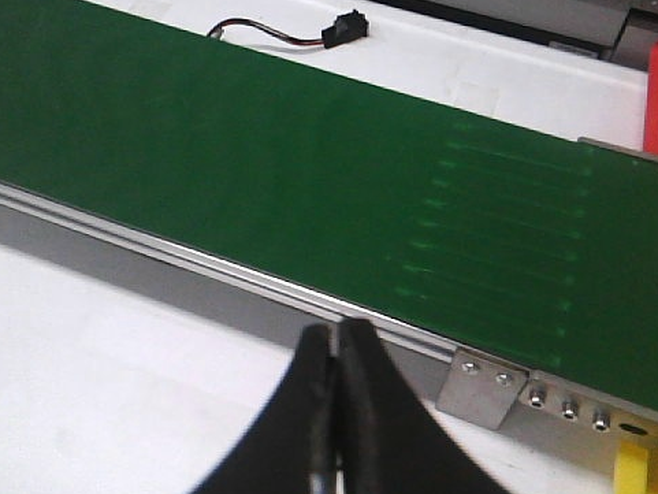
[request] do i go right to grab the green conveyor belt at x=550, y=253?
[reply] yes
[request] What's the z-distance of the green conveyor belt from the camera?
[reply] 0.340 metres
